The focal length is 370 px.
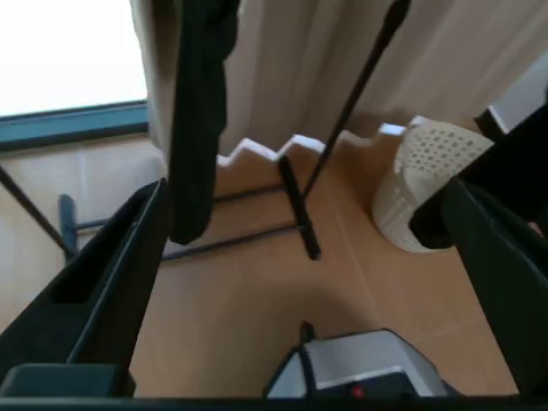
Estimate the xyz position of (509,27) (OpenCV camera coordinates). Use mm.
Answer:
(724, -545, 1110)

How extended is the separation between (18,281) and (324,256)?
0.93 meters

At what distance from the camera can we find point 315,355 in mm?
866

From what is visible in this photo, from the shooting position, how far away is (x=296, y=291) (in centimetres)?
118.8

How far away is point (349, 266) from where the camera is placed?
1250 millimetres

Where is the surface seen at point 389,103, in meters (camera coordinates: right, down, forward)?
(0.408, -0.358, 1.288)

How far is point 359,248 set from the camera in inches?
50.59

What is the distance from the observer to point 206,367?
41.48 inches

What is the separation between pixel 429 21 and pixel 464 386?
3.575ft

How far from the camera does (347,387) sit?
84.9cm

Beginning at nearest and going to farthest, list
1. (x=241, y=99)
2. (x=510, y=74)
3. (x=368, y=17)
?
1. (x=368, y=17)
2. (x=241, y=99)
3. (x=510, y=74)

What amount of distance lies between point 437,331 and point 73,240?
3.901 feet

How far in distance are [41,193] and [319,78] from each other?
0.97 metres

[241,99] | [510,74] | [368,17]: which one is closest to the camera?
[368,17]

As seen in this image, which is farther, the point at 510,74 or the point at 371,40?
the point at 510,74

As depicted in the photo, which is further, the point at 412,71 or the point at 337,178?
the point at 337,178

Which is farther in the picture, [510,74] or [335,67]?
[510,74]

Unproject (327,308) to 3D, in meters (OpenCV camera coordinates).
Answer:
(0.171, 0.328, 1.177)

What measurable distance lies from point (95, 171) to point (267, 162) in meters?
0.60

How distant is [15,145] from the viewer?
4.119 feet

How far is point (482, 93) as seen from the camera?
57.00 inches

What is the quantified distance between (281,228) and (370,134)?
0.55 metres

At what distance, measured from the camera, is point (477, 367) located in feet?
3.81
